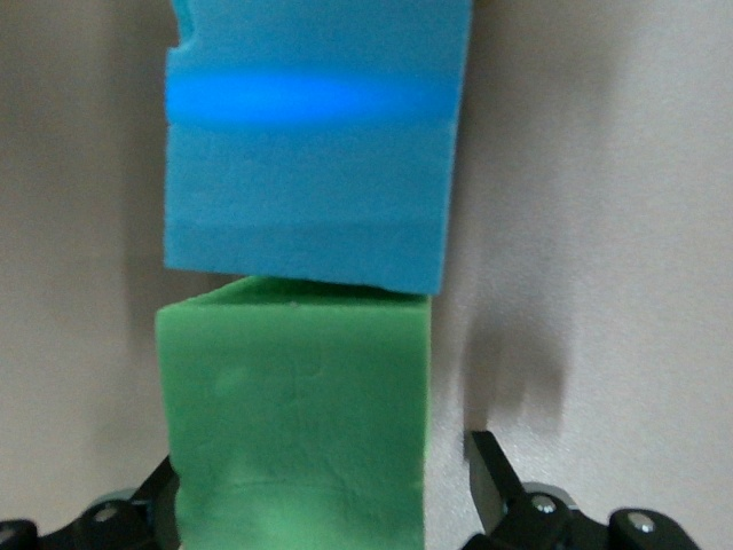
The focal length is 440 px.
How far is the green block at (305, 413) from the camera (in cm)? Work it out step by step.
Actual size ≈ 5.8 cm
Edge pixels: (165, 413), (427, 413)
Size in pixels = 427 - 165 = 262 px
Distance from the camera = focal length × actual size / size in pixels = 440 × 5.8 / 262 = 9.7 cm
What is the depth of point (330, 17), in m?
0.09
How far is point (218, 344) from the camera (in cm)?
9.4
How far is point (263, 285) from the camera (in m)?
0.11
